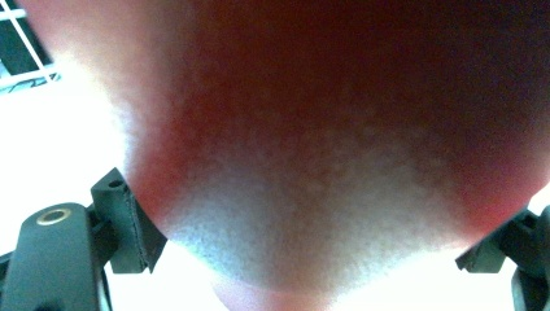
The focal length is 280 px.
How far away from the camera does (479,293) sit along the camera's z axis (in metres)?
0.16

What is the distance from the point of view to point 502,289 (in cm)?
16.3

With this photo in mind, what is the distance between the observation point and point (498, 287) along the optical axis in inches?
6.43
